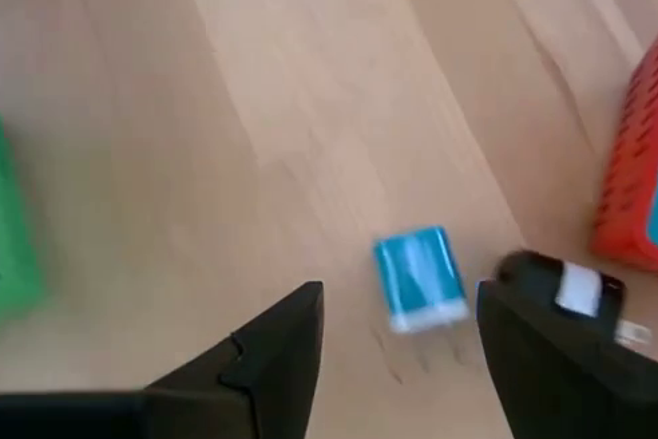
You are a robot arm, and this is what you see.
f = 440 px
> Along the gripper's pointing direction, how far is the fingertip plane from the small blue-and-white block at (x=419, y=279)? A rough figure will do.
0.04m.
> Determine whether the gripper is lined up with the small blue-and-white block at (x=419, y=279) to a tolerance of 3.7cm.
Yep.
